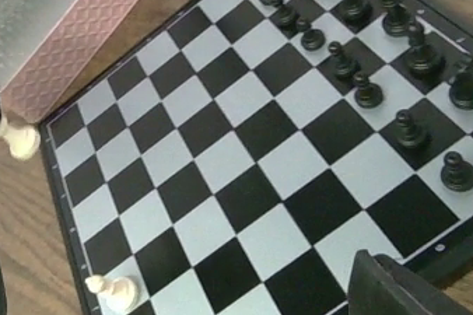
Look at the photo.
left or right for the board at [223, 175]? right
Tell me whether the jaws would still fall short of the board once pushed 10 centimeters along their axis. yes
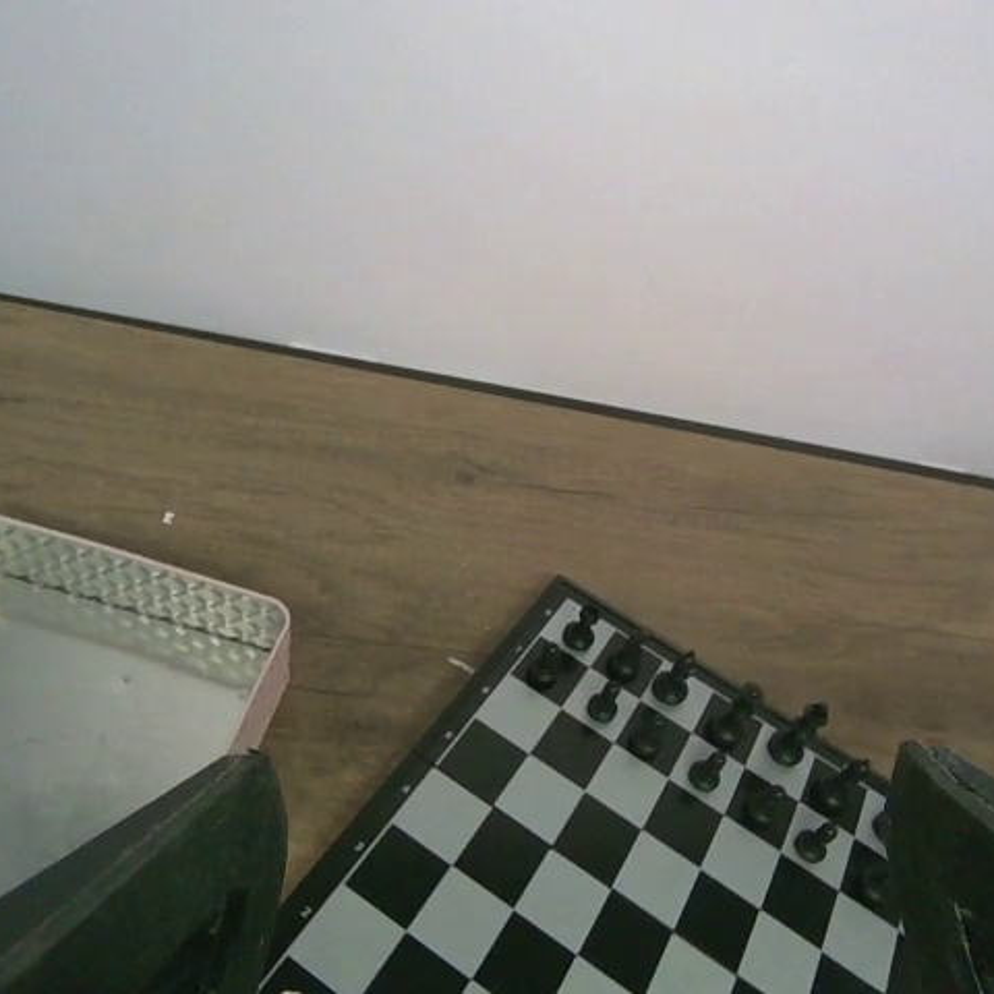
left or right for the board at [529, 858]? left
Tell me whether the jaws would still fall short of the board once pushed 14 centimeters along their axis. yes
